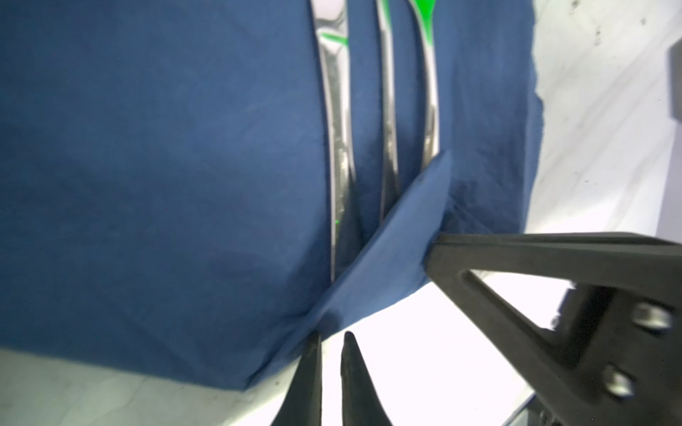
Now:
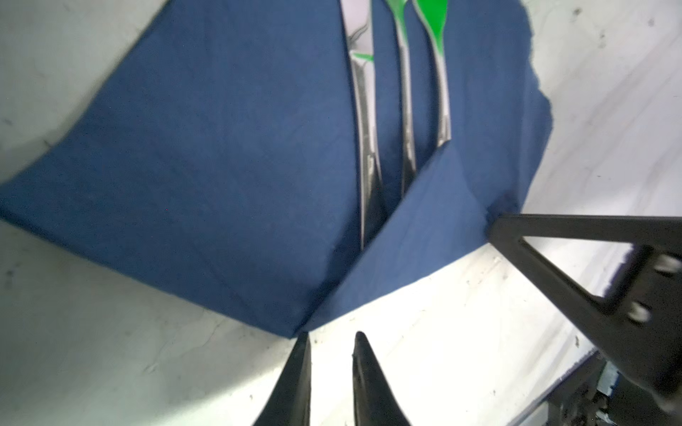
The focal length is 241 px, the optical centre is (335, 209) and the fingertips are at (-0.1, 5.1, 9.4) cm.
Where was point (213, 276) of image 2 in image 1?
[123, 327]
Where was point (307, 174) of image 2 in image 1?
[260, 185]
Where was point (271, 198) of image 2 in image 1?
[210, 217]
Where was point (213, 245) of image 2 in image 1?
[124, 284]
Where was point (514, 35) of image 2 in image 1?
[515, 21]
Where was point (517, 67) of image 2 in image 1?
[519, 60]
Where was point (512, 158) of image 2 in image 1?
[514, 166]
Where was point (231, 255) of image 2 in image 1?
[151, 296]
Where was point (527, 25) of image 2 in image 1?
[530, 10]
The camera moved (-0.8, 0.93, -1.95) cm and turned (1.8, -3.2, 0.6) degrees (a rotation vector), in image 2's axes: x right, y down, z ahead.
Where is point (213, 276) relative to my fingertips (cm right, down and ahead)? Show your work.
In image 1: (123, 327)
Lens distortion: small
With the camera's turn undone = (123, 327) rotated by (-1.8, 3.2, -0.6) degrees = (144, 333)
Disparity in x = 144 − 213 = -69 px
Pixels from centre = 144 − 335 = -191 px
Depth = (focal length × move right − pixels from centre × move ahead) ÷ disparity = (241 × (-0.8) − (-191) × (-1.95)) ÷ (-69) = (-192.8 − 372.45) ÷ (-69) = -565.25 ÷ (-69) = 8.2 cm
Right of the camera ≈ -4.2 cm
Down from the camera ≈ 2.1 cm
Offset = (right, down, depth) − fingertips = (-4.2, 2.1, 8.2) − (-0.1, 5.1, 9.4) = (-4.1, -3.0, -1.2) cm
Would closing now pinch that exact spot? no
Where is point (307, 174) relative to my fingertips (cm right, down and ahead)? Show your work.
In image 1: (260, 185)
Lens distortion: small
With the camera's turn undone = (260, 185) rotated by (-1.8, 3.2, -0.6) degrees = (274, 194)
Disparity in x = 274 − 307 = -33 px
Pixels from centre = 274 − 335 = -61 px
Depth = (focal length × move right − pixels from centre × move ahead) ÷ disparity = (241 × (-0.8) − (-61) × (-1.95)) ÷ (-33) = (-192.8 − 118.95) ÷ (-33) = -311.75 ÷ (-33) = 9.4 cm
Right of the camera = (x − centre x) × depth ÷ focal length = (307 − 335) × 9.4 ÷ 241 = -1.1 cm
Down from the camera = (y − centre y) × depth ÷ focal length = (174 − 209) × 9.4 ÷ 241 = -1.4 cm
Offset = (right, down, depth) − fingertips = (-1.1, -1.4, 9.4) − (-0.1, 5.1, 9.4) = (-1.0, -6.5, 0.0) cm
Would closing now pinch that exact spot? no
